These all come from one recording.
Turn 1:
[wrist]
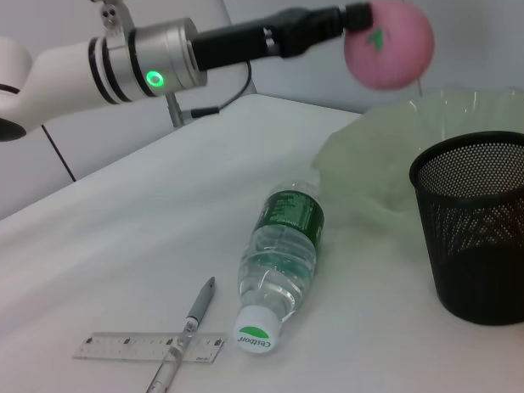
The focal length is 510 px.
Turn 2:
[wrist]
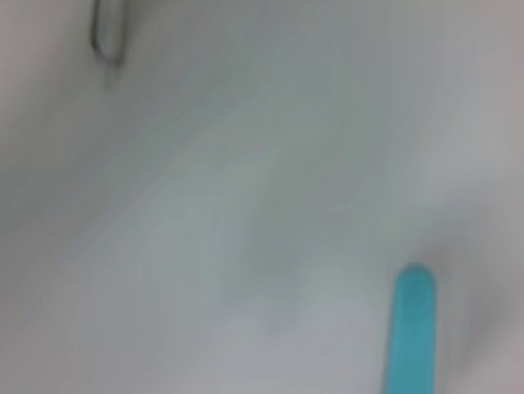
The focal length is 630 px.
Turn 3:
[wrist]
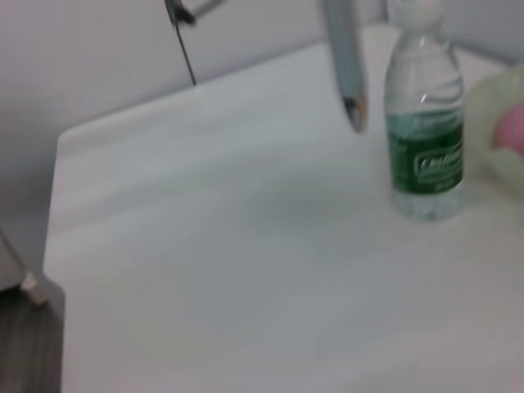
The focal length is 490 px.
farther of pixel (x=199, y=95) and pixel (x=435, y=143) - Pixel (x=199, y=95)
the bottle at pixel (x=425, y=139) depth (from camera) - 15.0 inches
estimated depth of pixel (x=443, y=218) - 16.7 inches
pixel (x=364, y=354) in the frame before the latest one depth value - 9.6 inches
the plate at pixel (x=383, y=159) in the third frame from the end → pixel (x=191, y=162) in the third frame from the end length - 12.7 inches
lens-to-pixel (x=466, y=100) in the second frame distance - 9.3 inches
